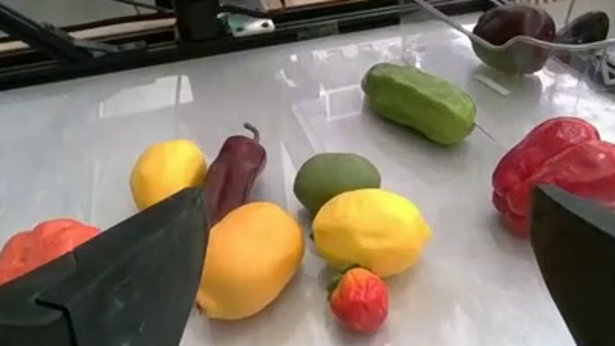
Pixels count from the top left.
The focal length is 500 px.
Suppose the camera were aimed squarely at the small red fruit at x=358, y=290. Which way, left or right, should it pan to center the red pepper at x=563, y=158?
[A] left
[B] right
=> [B] right
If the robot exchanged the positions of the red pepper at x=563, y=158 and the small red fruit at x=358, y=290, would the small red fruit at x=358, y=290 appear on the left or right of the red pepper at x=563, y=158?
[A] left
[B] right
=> [B] right
